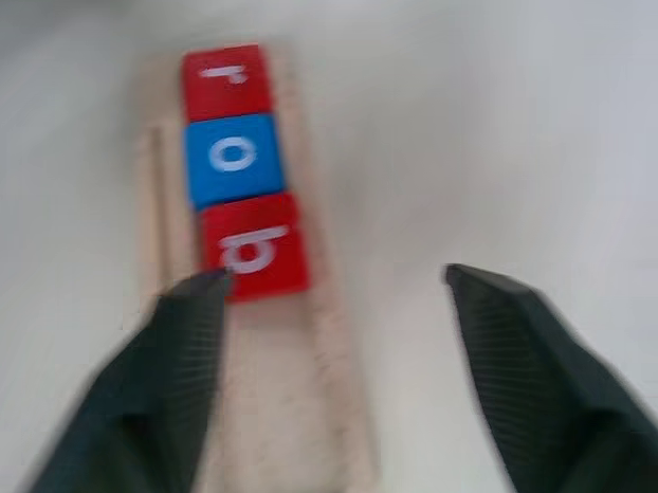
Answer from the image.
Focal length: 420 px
Input: Compare the depth of pixel column 273, row 387 and pixel column 503, row 449. Which is farther?
Output: Pixel column 273, row 387
Input: Pixel column 190, row 183 vs pixel column 454, row 275: how much deeper into the scene is the first? A rough figure will do.
Output: Approximately 3 centimetres
Input: depth of pixel column 352, row 331
A rough figure will do.
Output: Approximately 13 centimetres
Input: Estimate how far from the lens pixel column 257, row 168 is. A rough figure will do.
Output: Approximately 13 centimetres
Input: Estimate the camera's range to pixel column 343, row 315. A rough figure will do.
Output: Approximately 13 centimetres
Input: How far apart are pixel column 503, row 449 and pixel column 454, row 275 in real space, point to point? A rough figure will do.
Output: Approximately 4 centimetres
